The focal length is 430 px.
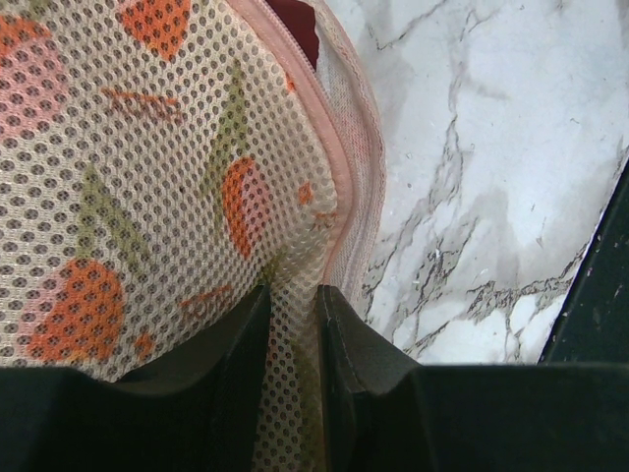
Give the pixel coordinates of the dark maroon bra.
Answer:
[294, 18]

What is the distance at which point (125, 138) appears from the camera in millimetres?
114

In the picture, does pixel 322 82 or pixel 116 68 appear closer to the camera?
pixel 116 68

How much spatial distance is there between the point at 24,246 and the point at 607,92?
0.221 metres

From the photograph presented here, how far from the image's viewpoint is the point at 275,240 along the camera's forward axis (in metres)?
0.142

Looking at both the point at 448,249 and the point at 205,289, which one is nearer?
the point at 205,289

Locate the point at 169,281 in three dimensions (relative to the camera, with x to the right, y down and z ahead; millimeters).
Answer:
(-42, 13, 124)

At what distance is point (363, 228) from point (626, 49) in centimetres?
14.1

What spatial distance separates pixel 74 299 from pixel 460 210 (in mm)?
138

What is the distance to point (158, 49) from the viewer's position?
0.382 feet

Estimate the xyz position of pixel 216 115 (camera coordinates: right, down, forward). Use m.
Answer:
(-0.029, -0.036, 0.128)

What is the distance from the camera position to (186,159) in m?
0.126

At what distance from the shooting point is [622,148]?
0.185 m

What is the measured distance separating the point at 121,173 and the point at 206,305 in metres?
0.046

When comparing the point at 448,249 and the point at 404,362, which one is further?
the point at 448,249

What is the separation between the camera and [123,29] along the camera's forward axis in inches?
4.39

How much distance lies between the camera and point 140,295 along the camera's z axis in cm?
11.9

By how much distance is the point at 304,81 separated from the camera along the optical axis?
12.8 centimetres
